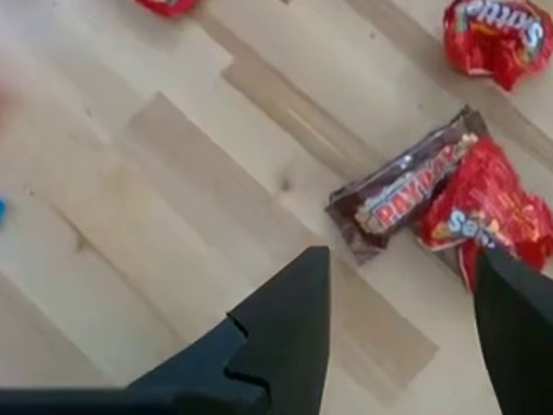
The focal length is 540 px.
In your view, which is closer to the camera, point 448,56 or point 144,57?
point 448,56

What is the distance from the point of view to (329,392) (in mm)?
302

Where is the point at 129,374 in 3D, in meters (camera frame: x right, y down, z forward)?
(-0.079, 0.091, 0.320)

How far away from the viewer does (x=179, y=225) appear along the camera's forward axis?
12.66 inches

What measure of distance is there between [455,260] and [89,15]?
0.845 ft

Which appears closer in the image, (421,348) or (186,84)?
(421,348)

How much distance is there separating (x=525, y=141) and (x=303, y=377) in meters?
0.26

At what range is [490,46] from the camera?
28.3cm

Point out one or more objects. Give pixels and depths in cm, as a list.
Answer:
- brown bar (401, 189): 28.1 cm
- red packet (493, 216): 26.8 cm

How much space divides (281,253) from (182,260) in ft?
0.18

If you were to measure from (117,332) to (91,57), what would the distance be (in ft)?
0.52

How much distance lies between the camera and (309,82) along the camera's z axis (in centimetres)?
31.6

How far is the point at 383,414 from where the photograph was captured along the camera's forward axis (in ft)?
0.97

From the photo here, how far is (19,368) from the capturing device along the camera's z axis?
32.9 cm

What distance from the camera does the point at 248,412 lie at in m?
0.06

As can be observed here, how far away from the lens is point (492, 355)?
9.1 cm

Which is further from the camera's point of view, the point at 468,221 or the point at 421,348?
the point at 421,348

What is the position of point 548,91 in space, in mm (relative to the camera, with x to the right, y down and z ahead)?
(157, -67, 293)
